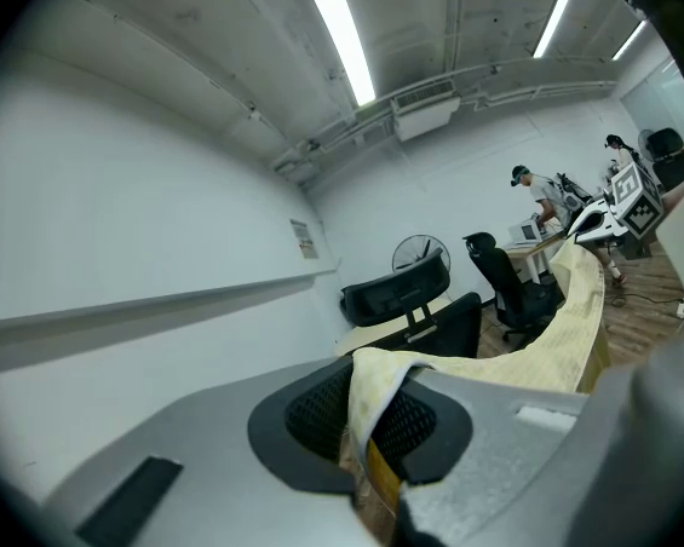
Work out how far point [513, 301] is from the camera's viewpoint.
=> 40.8 inches
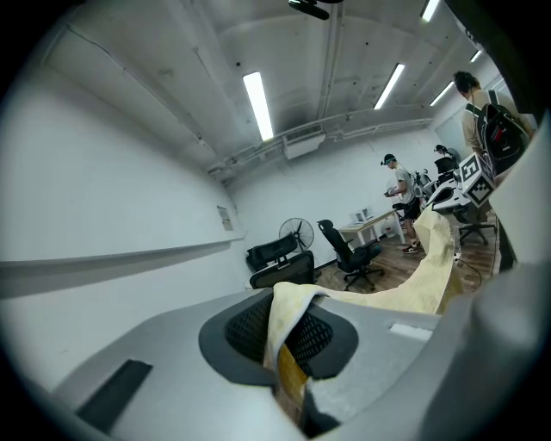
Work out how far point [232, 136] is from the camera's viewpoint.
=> 88.0 inches
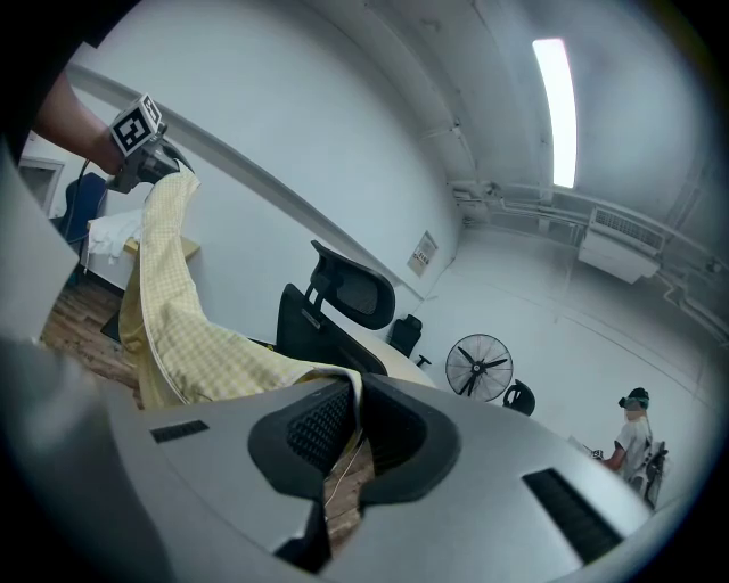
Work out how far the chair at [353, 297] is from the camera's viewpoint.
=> 17.9 inches
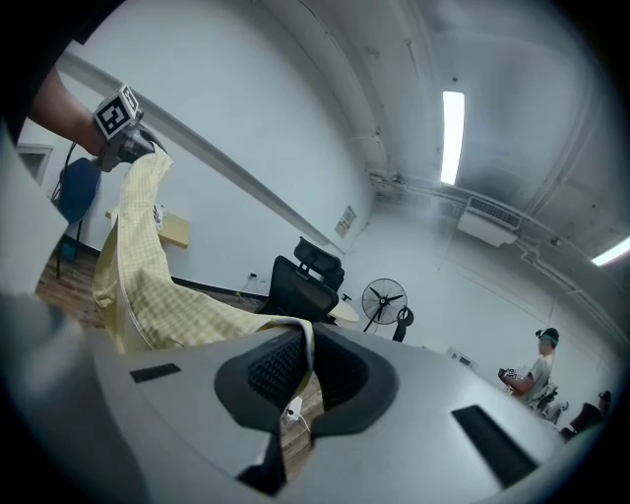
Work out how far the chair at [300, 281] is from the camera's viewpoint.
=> 36.8 inches
